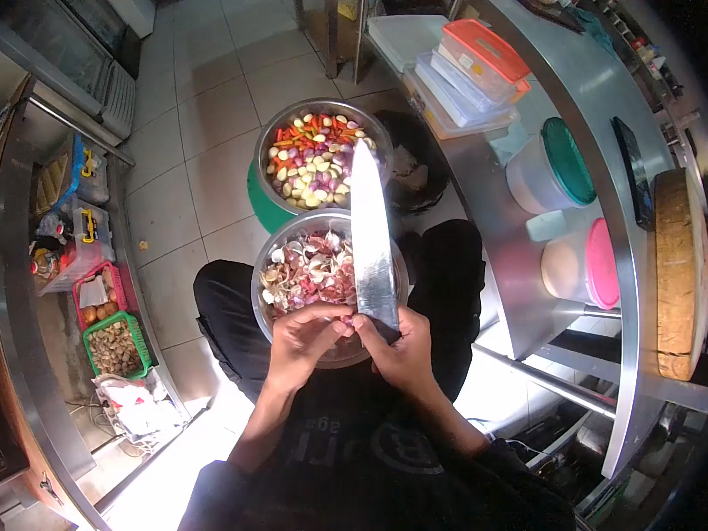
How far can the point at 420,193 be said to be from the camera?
0.951 m

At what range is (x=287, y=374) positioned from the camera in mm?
324

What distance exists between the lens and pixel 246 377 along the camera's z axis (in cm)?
47.0

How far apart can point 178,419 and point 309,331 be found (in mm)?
867

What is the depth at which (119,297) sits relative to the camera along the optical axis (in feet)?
2.495

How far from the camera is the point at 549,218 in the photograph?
2.528ft

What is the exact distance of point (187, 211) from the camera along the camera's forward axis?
3.412ft

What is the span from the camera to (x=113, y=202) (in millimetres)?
906

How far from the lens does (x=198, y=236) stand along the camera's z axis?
1042mm

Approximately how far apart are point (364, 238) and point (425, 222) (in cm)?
94.3

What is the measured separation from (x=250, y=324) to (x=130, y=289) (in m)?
0.741

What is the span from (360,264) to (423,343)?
126 mm

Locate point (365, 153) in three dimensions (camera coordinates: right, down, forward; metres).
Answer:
(0.013, -0.111, 0.252)

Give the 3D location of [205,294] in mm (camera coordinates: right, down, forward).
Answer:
(-331, 65, 538)

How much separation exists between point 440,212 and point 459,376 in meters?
0.880

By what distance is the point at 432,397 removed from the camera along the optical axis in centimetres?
31.5

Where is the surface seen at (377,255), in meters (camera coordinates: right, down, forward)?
(0.026, -0.011, 0.300)
